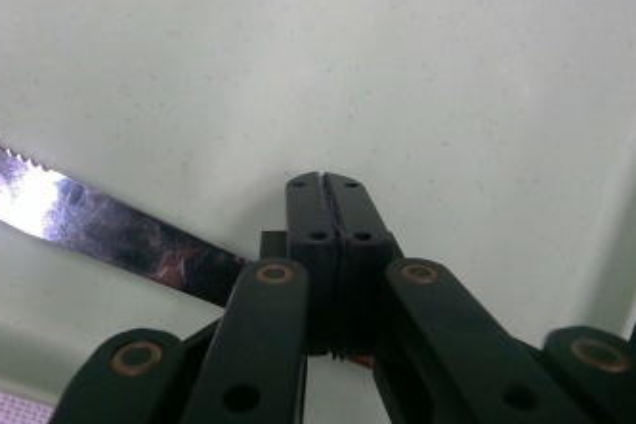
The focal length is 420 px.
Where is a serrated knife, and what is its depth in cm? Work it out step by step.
Pixel: (58, 211)
Endpoints: (43, 237), (69, 178)
Size in pixels = sqrt((69 - 43)^2 + (237 - 178)^2) = 64 px
True size: about 1.5 cm
Distance = focal length * true size / size in pixels = 420 * 1.5 / 64 = 9.8 cm
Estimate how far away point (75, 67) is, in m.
0.097
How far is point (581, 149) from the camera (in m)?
0.125
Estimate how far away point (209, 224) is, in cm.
10.3
